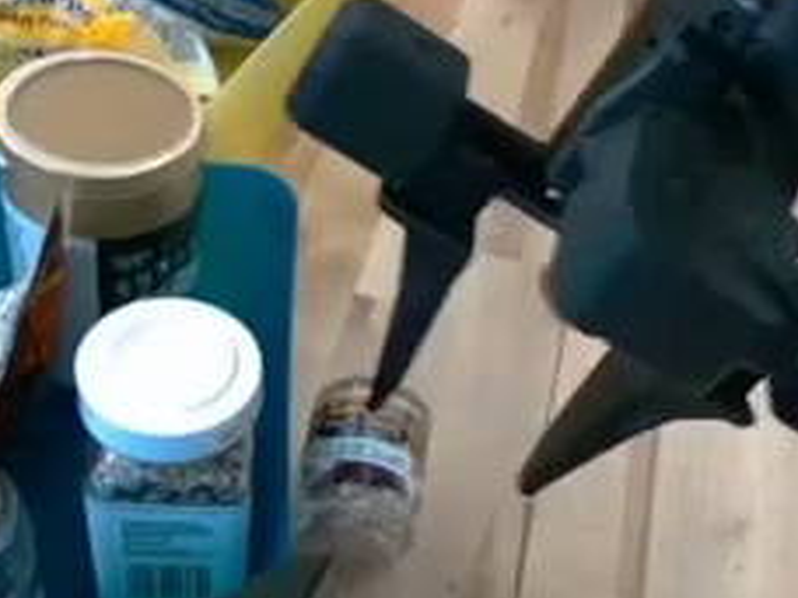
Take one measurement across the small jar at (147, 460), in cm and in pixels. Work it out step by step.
True size ≈ 3.9 cm
Edge pixels: (89, 465), (249, 454)
Size in the image = √((249 − 89)² + (465 − 454)²) = 160 px
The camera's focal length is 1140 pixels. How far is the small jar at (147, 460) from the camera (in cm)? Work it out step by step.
Depth = focal length × true size / size in the image = 1140 × 3.9 / 160 = 27.8 cm
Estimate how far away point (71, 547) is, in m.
0.36
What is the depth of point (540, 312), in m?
0.48
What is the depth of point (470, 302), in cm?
47.2
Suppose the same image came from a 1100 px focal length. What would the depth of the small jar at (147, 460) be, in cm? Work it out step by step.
Depth = focal length × true size / size in the image = 1100 × 3.9 / 160 = 26.8 cm
